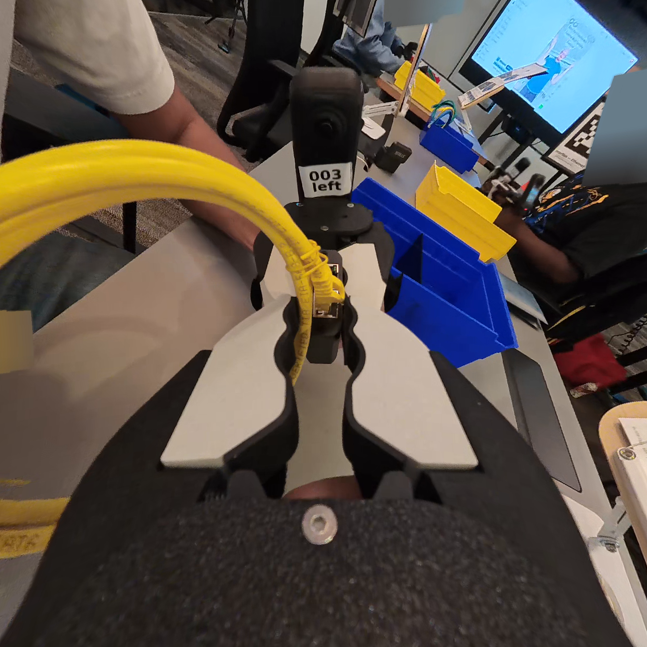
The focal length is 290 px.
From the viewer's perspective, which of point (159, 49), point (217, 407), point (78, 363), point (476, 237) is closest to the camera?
point (217, 407)

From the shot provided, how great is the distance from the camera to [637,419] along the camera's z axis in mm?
322

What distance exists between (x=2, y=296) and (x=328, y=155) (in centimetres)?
35.6

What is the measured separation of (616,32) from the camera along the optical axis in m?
2.474

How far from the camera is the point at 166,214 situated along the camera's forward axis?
1302mm

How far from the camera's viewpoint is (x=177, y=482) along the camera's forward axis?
59mm

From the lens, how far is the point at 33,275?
1.058 feet

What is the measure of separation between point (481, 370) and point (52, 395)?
555 mm

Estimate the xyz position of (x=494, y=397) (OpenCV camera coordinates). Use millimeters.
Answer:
(280, 121, 477)

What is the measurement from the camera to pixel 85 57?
0.902ft

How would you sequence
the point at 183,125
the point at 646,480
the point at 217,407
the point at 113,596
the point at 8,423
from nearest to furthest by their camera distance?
the point at 113,596 < the point at 217,407 < the point at 8,423 < the point at 646,480 < the point at 183,125

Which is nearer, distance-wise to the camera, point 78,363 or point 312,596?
point 312,596

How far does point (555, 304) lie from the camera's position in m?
1.199

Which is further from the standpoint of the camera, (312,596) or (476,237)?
(476,237)

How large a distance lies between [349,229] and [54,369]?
9.92 inches

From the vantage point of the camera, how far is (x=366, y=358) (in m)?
0.090

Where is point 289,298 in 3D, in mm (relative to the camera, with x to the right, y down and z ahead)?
(-14, -10, 120)

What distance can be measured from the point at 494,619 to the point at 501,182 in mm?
1332

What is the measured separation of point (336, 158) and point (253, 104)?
3.846 feet

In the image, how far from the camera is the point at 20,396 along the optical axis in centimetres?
21.0

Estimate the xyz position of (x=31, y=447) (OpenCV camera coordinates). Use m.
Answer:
(-0.198, 0.084, 0.198)

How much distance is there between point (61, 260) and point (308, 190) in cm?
32.4

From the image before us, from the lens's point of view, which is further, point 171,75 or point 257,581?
point 171,75
